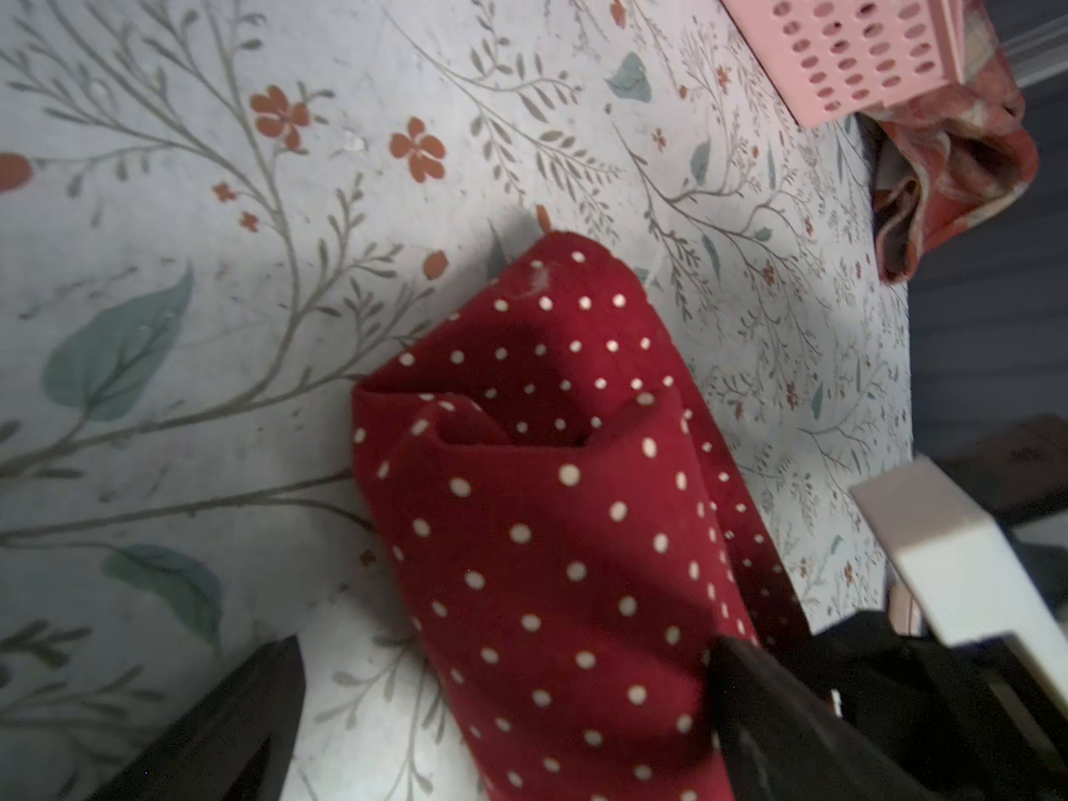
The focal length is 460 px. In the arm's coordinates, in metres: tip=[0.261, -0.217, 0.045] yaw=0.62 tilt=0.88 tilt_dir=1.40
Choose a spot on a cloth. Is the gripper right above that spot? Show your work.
Cloth: at (570, 526)
Going straight down, the gripper lands at: (499, 663)
Error right in the picture: about 0.000 m
Error up in the picture: about 0.029 m
Picture right, in the arm's axes = (cos(yaw), sin(yaw)) = (cos(0.62), sin(0.62)) = (0.814, 0.581)
Picture up, in the arm's axes = (-sin(yaw), cos(yaw)) = (-0.581, 0.814)
Move = error right * picture right + error up * picture up = 0.000 * (0.814, 0.581) + 0.029 * (-0.581, 0.814) = (-0.017, 0.024) m
Goal = tip + move = (0.261, -0.217) + (-0.017, 0.024) = (0.244, -0.193) m
Length of the move = sqrt((-0.017)^2 + 0.024^2) = 0.029 m
Lined up (within 0.02 m)? 0.029 >= 0.02, so no
